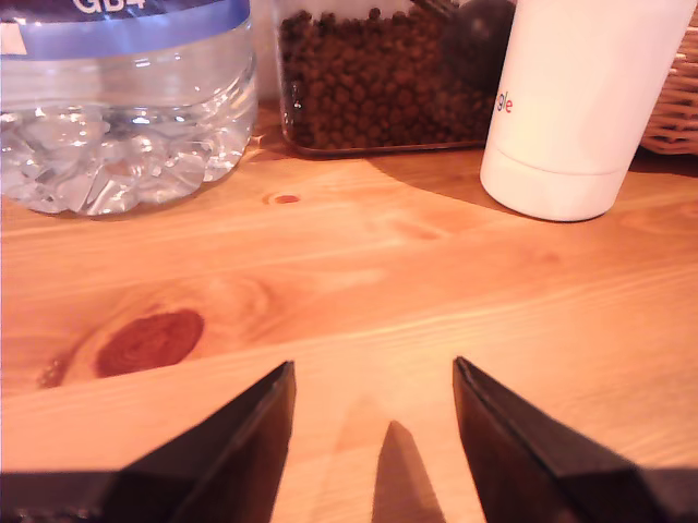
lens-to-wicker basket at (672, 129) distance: 11 inches
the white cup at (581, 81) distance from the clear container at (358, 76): 4 inches
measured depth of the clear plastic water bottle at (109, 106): 8 inches
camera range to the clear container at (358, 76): 10 inches
